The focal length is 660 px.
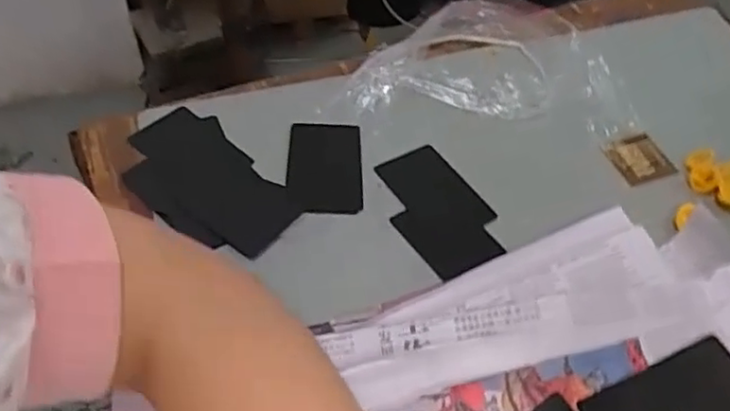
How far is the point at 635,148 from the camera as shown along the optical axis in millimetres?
516

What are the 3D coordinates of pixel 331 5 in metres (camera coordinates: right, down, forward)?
(-0.078, -0.462, 1.527)

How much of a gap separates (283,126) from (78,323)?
0.924ft

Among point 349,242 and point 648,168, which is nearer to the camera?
point 349,242

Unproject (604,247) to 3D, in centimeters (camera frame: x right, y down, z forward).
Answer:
(15.6, 2.7, 42.9)

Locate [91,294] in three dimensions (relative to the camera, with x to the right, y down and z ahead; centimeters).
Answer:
(-10.2, 3.3, 24.6)

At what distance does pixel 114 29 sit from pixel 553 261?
1231 mm

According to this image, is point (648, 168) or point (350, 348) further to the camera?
point (648, 168)

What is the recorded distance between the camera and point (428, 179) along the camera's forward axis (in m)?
0.489

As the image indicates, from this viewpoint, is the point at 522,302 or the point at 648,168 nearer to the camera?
the point at 522,302

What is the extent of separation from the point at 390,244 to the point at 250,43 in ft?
3.470

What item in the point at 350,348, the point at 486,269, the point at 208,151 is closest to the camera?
the point at 350,348

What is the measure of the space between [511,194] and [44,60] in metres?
1.326

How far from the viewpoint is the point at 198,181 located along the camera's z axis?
468 mm

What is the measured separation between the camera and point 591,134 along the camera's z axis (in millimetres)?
520

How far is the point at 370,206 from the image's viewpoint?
0.465 metres

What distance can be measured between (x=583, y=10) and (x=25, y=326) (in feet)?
1.795

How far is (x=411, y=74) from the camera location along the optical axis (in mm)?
533

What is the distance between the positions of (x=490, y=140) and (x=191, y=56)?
2.886ft

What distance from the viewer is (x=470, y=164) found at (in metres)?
0.539

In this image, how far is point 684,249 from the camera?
1.482 ft

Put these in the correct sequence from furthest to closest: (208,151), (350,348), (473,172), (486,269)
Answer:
(473,172)
(208,151)
(486,269)
(350,348)

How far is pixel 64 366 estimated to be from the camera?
256mm
